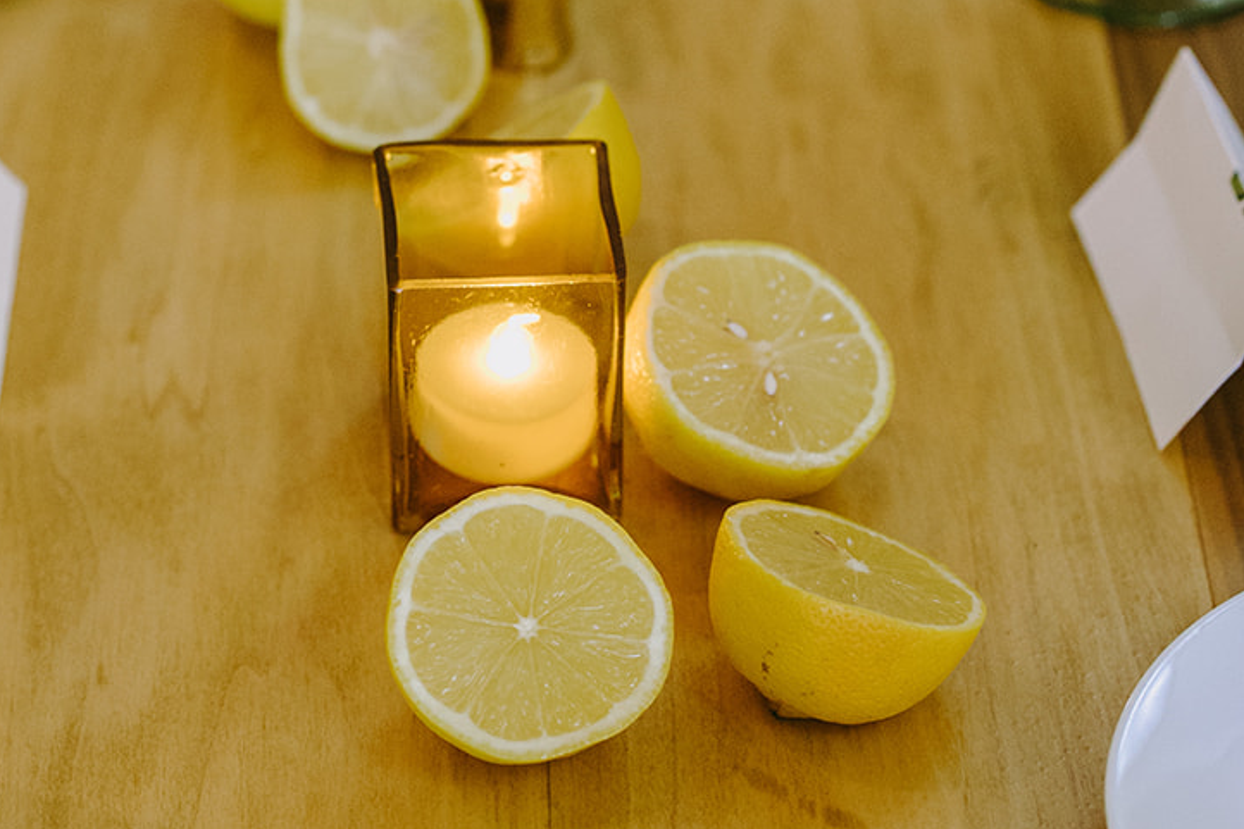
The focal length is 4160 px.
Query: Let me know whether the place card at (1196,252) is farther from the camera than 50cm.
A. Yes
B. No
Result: A
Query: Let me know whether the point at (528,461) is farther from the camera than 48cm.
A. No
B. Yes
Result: B
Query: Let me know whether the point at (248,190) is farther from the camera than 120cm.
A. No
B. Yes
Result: A
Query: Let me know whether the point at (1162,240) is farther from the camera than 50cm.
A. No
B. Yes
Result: B
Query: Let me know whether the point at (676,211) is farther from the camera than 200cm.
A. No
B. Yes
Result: A
